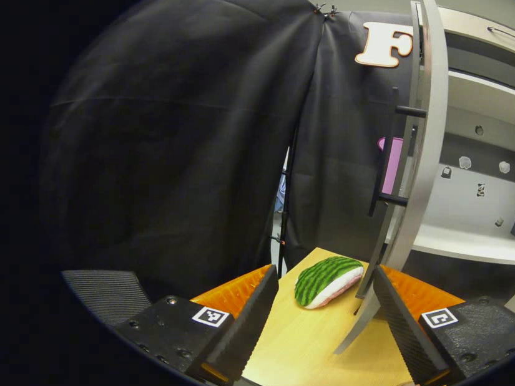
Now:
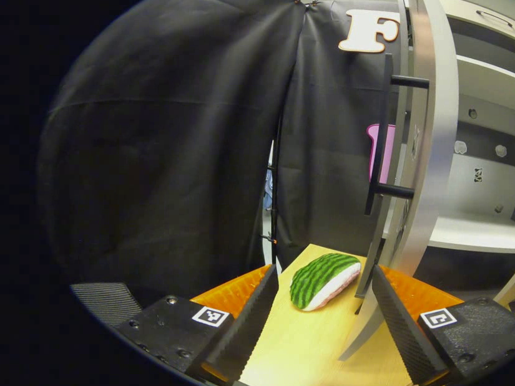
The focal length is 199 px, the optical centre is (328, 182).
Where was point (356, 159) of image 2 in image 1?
[366, 169]
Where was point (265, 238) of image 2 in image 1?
[274, 239]
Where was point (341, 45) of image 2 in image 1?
[358, 58]
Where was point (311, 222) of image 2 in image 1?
[319, 226]
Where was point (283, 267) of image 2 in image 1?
[288, 267]
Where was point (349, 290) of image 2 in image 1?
[350, 291]
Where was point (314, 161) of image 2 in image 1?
[327, 168]
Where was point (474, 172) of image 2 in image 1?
[476, 187]
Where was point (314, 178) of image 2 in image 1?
[325, 184]
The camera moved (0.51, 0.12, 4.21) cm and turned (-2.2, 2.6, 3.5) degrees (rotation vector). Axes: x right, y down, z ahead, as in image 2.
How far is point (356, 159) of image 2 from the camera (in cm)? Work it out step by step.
In image 1: (366, 169)
Lens distortion: small
With the camera's turn undone = (366, 169) rotated by (2.2, -2.6, -3.5) degrees = (356, 159)
Shift in x = 356 - 356 = 0 px, too small to triangulate
Estimated depth ≈ 73.1 cm
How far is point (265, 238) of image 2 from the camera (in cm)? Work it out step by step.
In image 1: (274, 239)
Lens distortion: too large to triangulate
Estimated depth ≈ 83.8 cm
